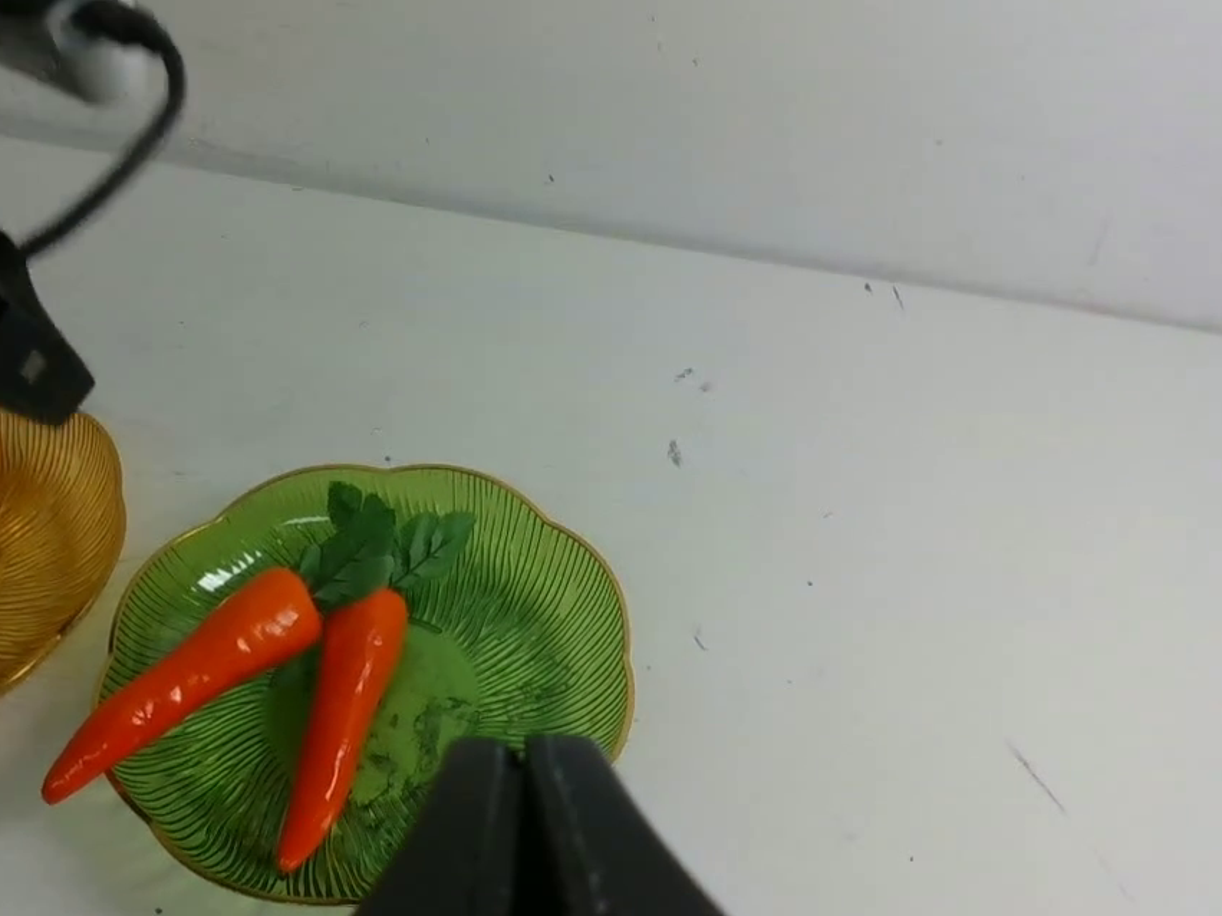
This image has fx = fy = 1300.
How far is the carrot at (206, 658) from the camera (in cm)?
58.0
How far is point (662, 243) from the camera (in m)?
0.89
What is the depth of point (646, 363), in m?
0.81
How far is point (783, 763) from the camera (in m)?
0.61
